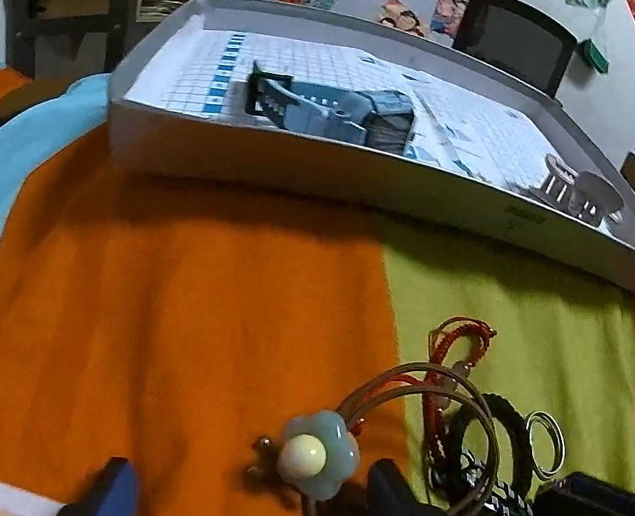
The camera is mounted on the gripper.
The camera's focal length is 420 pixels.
Measure how far the surface at x=552, y=206 and the surface at x=32, y=222 are from each other.

~28.7 centimetres

The surface at x=525, y=368 to the surface at x=301, y=515, how far?

~13.0 centimetres

Between the surface at x=42, y=383 and the surface at x=598, y=301, which is at greater depth?

The surface at x=598, y=301

Tell me the distance between the surface at x=598, y=301 and the surface at x=42, y=383.

~29.1 centimetres

